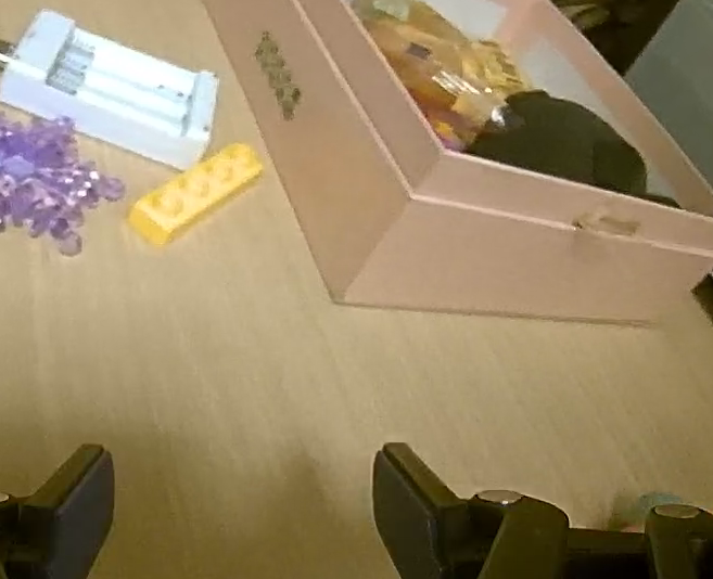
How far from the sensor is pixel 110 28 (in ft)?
1.08

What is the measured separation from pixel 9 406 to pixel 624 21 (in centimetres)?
45.2

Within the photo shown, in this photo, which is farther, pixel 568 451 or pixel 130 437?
pixel 568 451

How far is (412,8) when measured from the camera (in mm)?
320

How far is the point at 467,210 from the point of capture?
265 millimetres

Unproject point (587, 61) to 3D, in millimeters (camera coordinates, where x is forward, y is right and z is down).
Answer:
(432, 130, -124)

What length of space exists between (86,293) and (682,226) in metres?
0.24

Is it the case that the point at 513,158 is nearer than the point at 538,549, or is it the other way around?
the point at 538,549

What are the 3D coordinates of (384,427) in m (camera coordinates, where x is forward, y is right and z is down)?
(0.253, 0.009, 0.042)

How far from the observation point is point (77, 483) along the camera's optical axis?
11.3 centimetres

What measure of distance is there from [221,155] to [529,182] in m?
0.11

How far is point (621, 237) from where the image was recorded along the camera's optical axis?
0.32 meters

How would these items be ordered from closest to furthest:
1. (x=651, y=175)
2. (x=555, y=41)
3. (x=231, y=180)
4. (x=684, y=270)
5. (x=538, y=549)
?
(x=538, y=549), (x=231, y=180), (x=684, y=270), (x=651, y=175), (x=555, y=41)

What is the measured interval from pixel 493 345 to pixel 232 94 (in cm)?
14.9

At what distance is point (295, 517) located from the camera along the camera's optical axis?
212mm

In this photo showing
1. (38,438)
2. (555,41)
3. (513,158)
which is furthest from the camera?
(555,41)

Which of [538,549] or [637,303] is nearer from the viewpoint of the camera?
[538,549]

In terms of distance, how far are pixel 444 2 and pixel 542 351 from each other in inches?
8.36

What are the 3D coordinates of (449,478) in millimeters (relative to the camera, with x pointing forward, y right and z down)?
(252, 30, 59)

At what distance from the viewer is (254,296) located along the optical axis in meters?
0.26

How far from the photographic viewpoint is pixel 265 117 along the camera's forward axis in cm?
32.9

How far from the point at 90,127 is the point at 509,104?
0.17 metres

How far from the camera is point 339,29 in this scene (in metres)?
0.29
